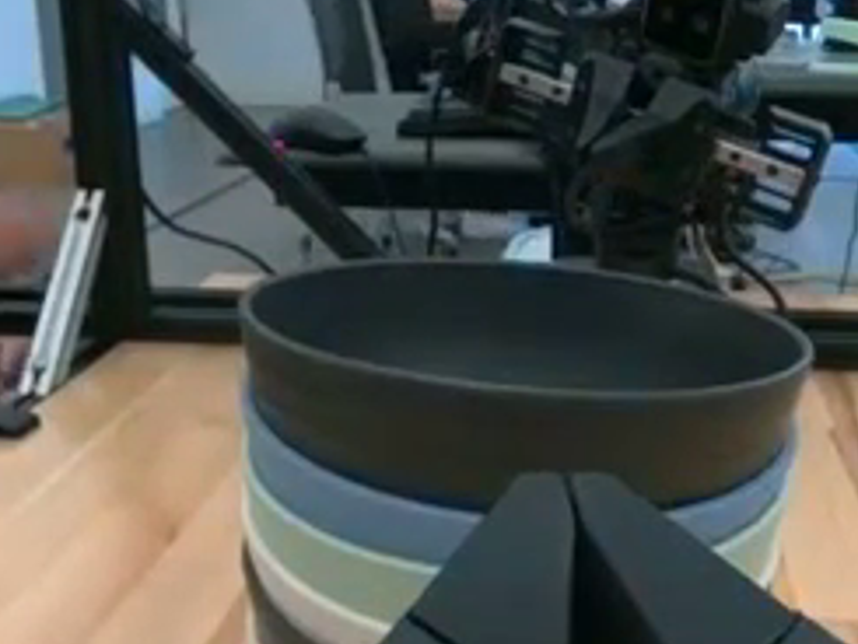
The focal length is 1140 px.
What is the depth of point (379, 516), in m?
0.263
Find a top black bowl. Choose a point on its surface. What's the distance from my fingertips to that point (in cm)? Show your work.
Where the fingertips would meet: pixel (581, 516), depth: about 10.9 cm
Top black bowl: pixel (474, 355), depth: about 37.7 cm
Ahead = object depth - fingertip depth = 37.7 - 10.9 = 26.8 cm
Right of the fingertips: about -0.9 cm
Down from the fingertips: about -0.8 cm
Total distance = sqrt(ahead^2 + right^2 + down^2) = sqrt(26.8^2 + (-0.9)^2 + (-0.8)^2) = 26.8 cm
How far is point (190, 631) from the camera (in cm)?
44.7
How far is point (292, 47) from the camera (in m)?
5.725
